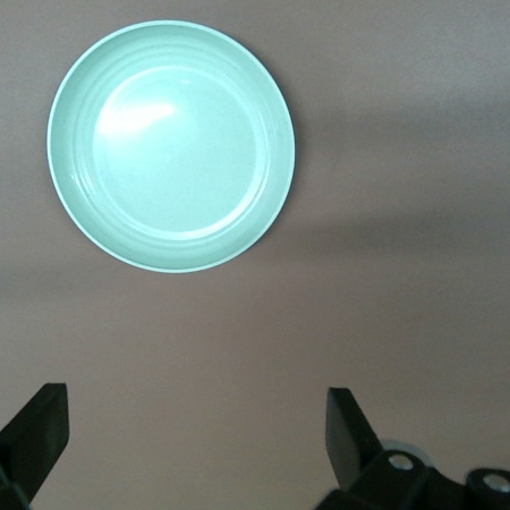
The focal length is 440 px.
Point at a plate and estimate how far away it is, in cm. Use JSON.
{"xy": [172, 141], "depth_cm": 37.0}
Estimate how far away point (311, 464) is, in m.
0.469
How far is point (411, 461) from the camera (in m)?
0.104
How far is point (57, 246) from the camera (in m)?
0.405
